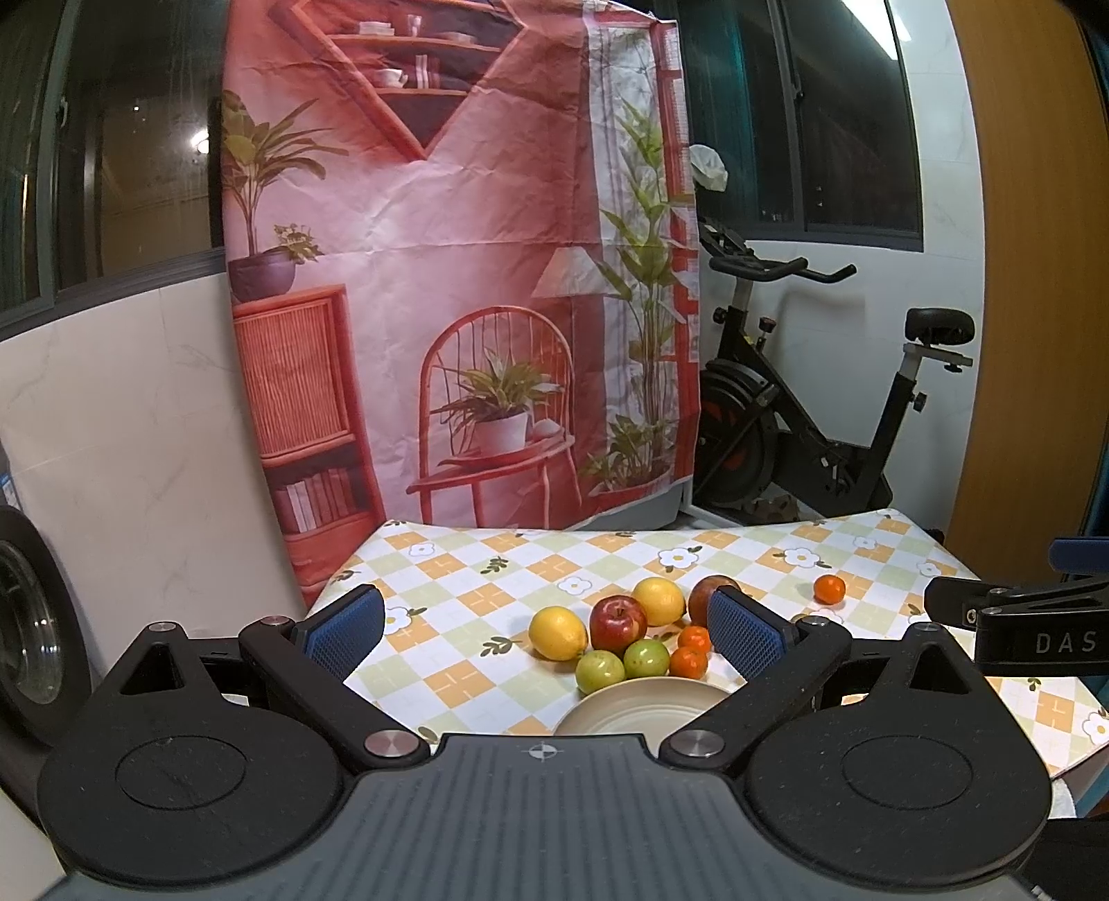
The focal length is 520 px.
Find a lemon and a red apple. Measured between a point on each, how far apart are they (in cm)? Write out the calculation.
Lemon: at (559, 633), depth ~ 50.8 cm
Red apple: at (619, 622), depth ~ 50.2 cm
Offset in the image plane ~ 6.1 cm
Depth offset = 50.8 - 50.2 = 0.6 cm
Distance = sqrt(offset in the image plane**2 + depth offset**2) = sqrt(6.1**2 + 0.6**2) = 6.1 cm
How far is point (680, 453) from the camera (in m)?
1.600
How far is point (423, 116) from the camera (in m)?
0.850
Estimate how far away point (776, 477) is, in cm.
157.1
